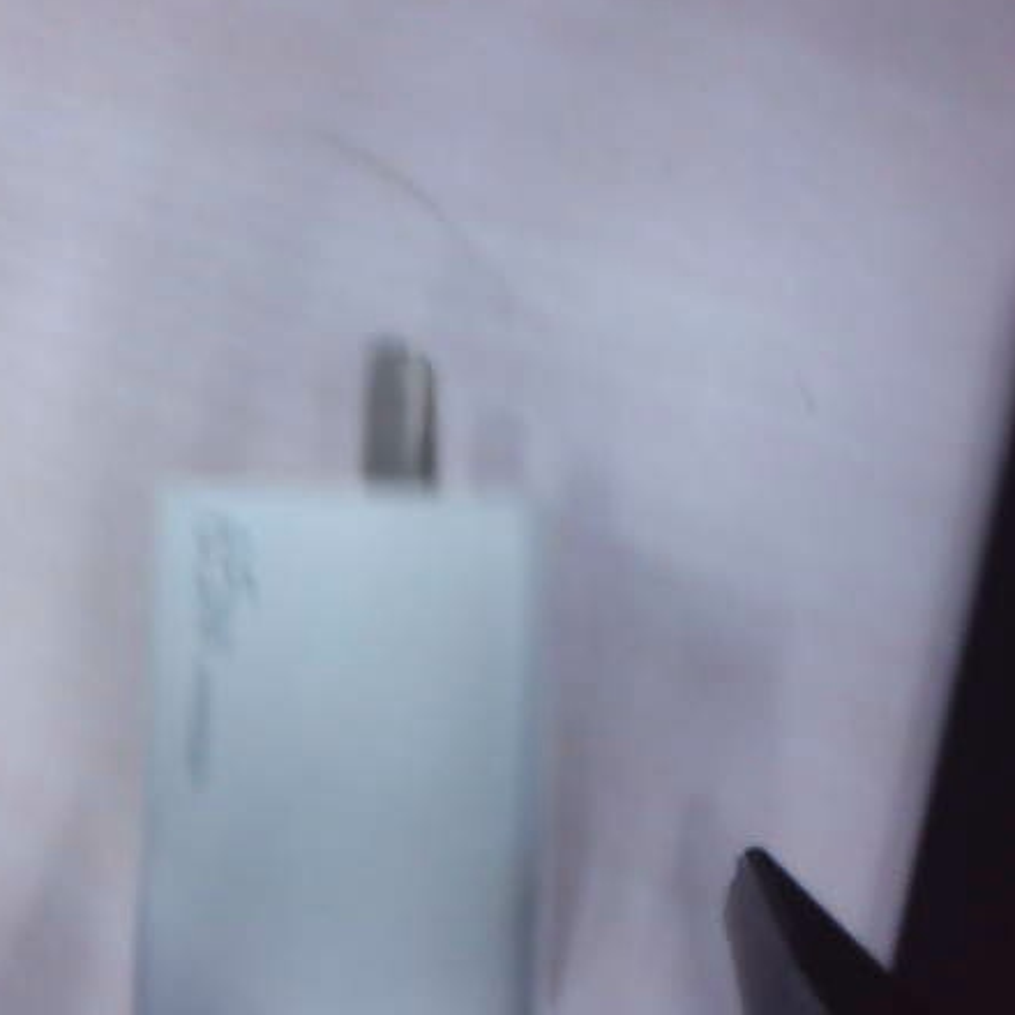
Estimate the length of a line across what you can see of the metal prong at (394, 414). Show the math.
True size ~ 1.0 cm
Endpoints: (365, 414), (437, 414)
Size in pixels = 437 - 365 = 72 px
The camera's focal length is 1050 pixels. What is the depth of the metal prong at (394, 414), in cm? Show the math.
Depth = focal length * true size / size in pixels = 1050 * 1.0 / 72 = 14.6 cm
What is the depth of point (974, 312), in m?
0.132
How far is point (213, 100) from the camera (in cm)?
15.2
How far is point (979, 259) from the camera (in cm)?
13.2
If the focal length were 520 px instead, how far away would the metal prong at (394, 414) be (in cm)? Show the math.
Depth = focal length * true size / size in pixels = 520 * 1.0 / 72 = 7.2 cm
